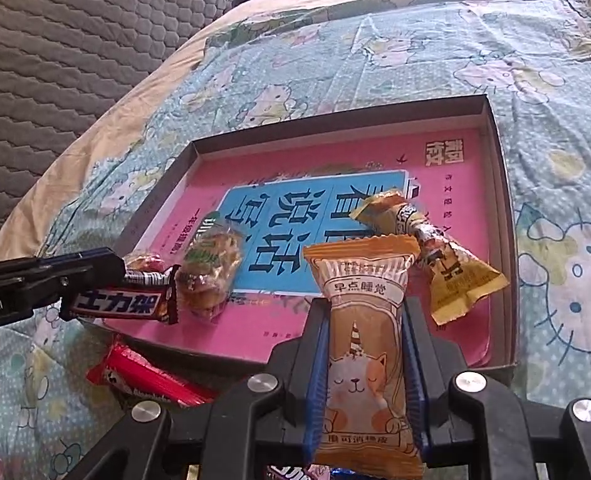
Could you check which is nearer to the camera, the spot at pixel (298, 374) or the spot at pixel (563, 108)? spot at pixel (298, 374)
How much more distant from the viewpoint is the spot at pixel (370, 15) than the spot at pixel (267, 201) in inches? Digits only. 9.2
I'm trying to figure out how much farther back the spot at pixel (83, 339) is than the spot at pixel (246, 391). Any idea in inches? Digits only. 8.0
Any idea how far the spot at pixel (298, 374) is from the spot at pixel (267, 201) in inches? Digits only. 9.6
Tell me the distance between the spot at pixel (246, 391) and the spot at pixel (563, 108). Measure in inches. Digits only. 13.1
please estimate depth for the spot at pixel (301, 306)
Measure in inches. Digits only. 9.2
